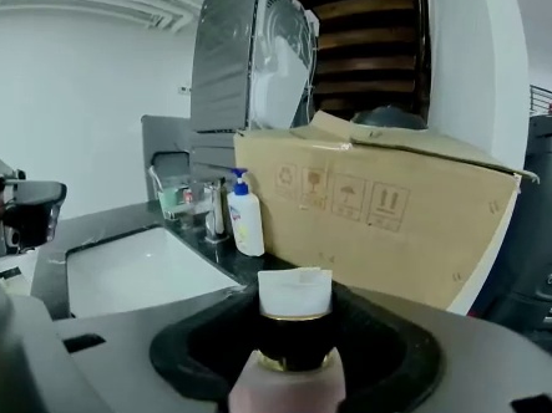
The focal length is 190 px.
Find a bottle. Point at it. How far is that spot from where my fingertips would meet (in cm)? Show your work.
Where the fingertips would meet: at (284, 282), depth ≈ 10.7 cm
Bottle: at (244, 204), depth ≈ 38.3 cm
Forward = object depth - fingertip depth = 38.3 - 10.7 = 27.6 cm
Right of the fingertips ≈ -10.0 cm
Down from the fingertips ≈ -3.0 cm
Straight-line distance = √(forward² + right² + down²) = √(27.6² + (-10.0)² + (-3.0)²) = 29.5 cm
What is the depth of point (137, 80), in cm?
156.8
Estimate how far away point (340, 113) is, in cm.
218.1
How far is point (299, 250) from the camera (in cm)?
38.5
